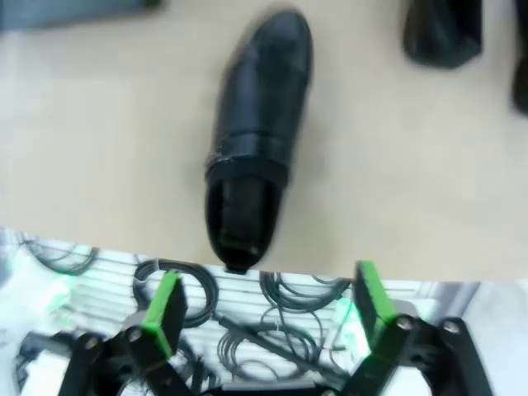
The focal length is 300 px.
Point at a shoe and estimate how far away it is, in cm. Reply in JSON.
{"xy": [266, 82], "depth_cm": 25.8}
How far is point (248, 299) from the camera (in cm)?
58.7
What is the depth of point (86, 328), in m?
0.611
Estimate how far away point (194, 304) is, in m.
0.590
